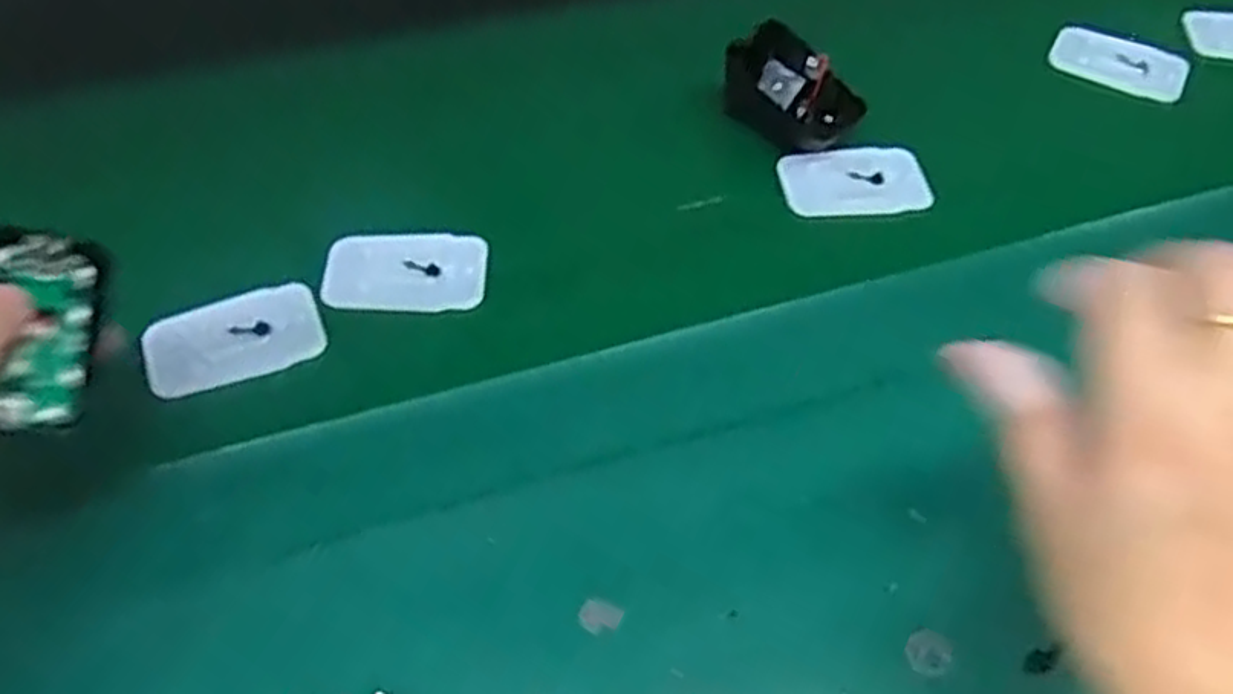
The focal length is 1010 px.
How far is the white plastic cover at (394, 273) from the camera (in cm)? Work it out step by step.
Edge pixels: (324, 273), (487, 273)
Actual size ≈ 7.2 cm
Size in the image = 487 − 324 = 163 px
Distance from the camera = focal length × actual size / size in the image = 1010 × 7.2 / 163 = 44.6 cm
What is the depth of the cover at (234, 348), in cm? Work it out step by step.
Edge pixels: (144, 368), (319, 315)
Actual size ≈ 7.6 cm
Size in the image = √((319 − 144)² + (368 − 315)²) = 183 px
Distance from the camera = focal length × actual size / size in the image = 1010 × 7.6 / 183 = 41.9 cm
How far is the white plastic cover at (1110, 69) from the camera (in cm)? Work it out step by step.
Edge pixels: (1054, 42), (1185, 85)
Actual size ≈ 7.6 cm
Size in the image = √((1185 − 1054)² + (85 − 42)²) = 138 px
Distance from the camera = focal length × actual size / size in the image = 1010 × 7.6 / 138 = 55.6 cm
